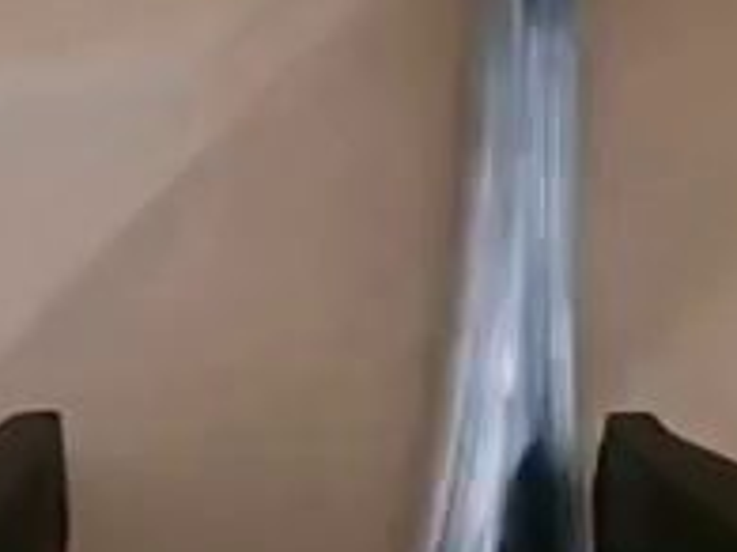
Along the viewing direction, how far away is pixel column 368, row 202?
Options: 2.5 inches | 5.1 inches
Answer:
5.1 inches
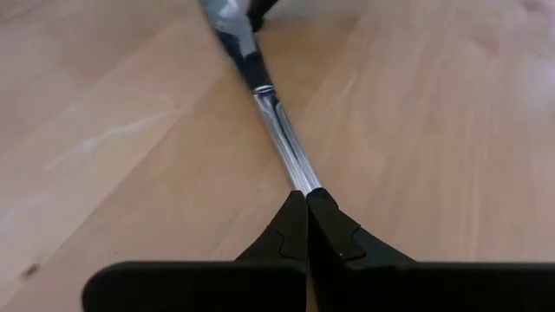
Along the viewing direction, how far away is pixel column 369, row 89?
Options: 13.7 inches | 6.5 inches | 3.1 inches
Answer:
6.5 inches
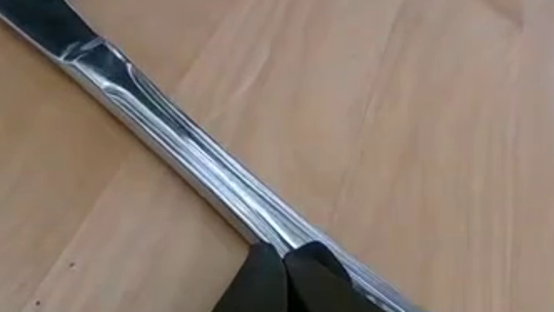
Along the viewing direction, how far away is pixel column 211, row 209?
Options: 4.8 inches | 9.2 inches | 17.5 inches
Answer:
4.8 inches
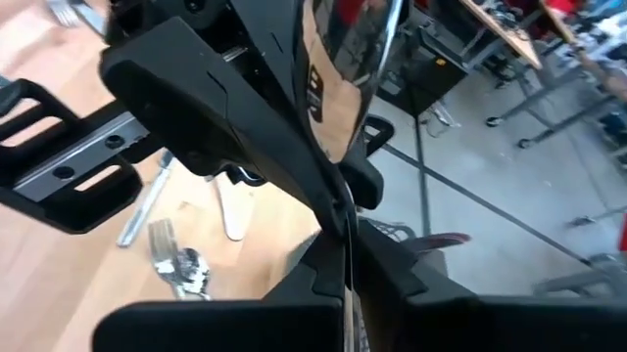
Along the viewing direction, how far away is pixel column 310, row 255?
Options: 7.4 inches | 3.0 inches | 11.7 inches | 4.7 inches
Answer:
3.0 inches
